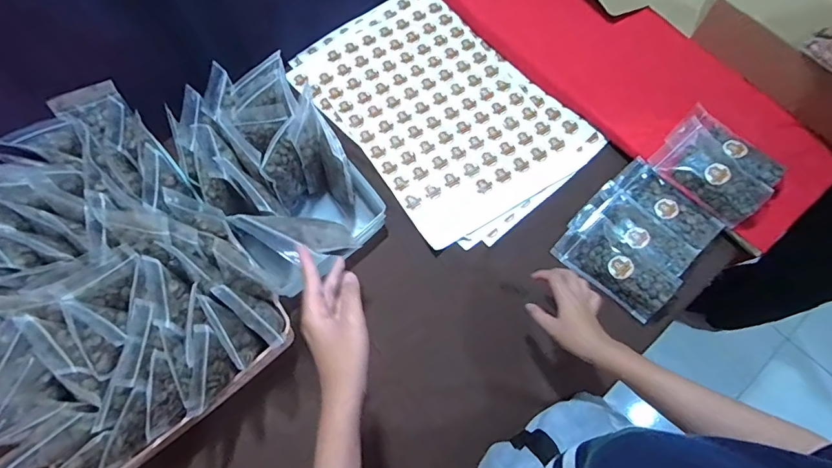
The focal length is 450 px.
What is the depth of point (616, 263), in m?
0.666
